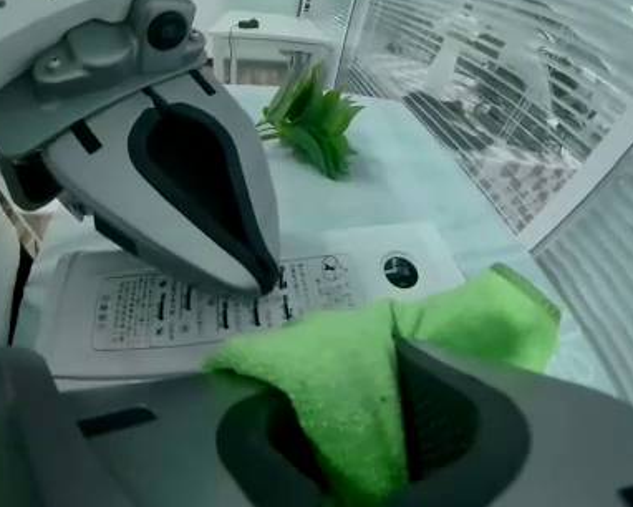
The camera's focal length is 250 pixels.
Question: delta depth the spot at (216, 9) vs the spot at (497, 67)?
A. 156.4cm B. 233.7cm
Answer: A

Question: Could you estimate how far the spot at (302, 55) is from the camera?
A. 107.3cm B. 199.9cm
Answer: A

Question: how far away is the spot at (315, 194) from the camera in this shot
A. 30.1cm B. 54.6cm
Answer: A

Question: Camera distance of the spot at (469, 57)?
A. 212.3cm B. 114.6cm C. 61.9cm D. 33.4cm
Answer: D

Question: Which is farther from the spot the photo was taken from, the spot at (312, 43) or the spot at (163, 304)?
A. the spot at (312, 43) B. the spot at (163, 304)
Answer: A

